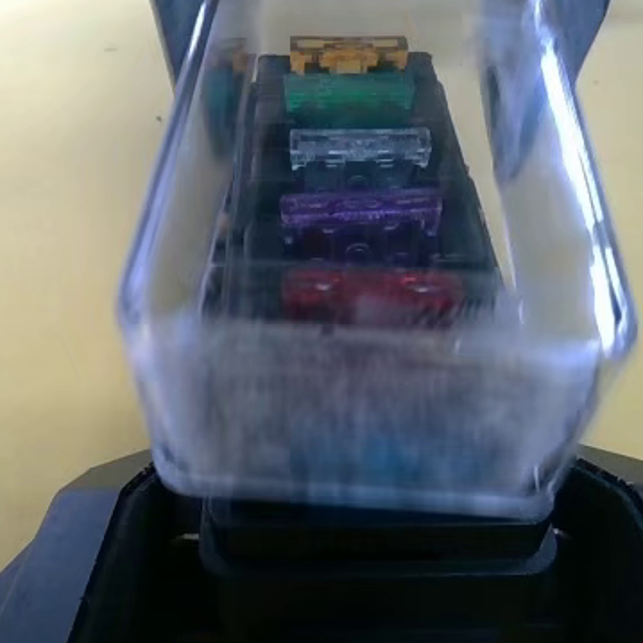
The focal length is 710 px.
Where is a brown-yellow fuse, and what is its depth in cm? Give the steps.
Position in the image: (332, 52)
Opposite edges: (291, 54), (407, 54)
Apparent span = 407 - 291 = 116 px
Actual span: about 1.6 cm
Depth = focal length * actual span / apparent span = 710 * 1.6 / 116 = 9.8 cm
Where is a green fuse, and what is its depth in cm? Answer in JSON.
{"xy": [323, 97], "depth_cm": 9.4}
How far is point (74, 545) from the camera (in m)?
0.067
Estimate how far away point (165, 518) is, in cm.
8.2
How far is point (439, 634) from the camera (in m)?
0.078
